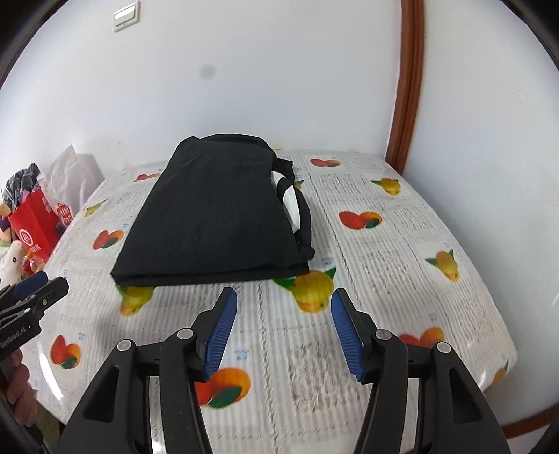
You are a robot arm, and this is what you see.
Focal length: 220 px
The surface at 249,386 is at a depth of 17.4 cm.
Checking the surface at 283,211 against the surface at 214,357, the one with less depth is the surface at 214,357.
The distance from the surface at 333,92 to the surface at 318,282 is 51.5 cm.
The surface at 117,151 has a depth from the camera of 50.5 cm.
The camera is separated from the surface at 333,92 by 48.3 cm.
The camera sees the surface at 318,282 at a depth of 26.7 cm.
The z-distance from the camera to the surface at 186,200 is 29.1 cm.
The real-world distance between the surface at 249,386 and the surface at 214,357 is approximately 14.2 cm.
